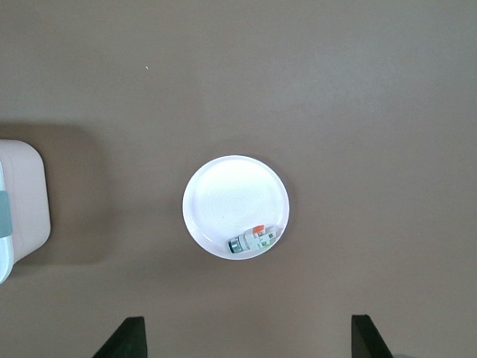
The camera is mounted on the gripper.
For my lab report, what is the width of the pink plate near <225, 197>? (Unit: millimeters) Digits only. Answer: 186
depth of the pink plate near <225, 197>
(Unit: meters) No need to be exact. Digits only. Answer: 0.61
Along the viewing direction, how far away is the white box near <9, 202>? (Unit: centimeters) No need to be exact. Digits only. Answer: 50
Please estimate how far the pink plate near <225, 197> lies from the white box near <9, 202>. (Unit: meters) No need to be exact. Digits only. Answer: 0.32
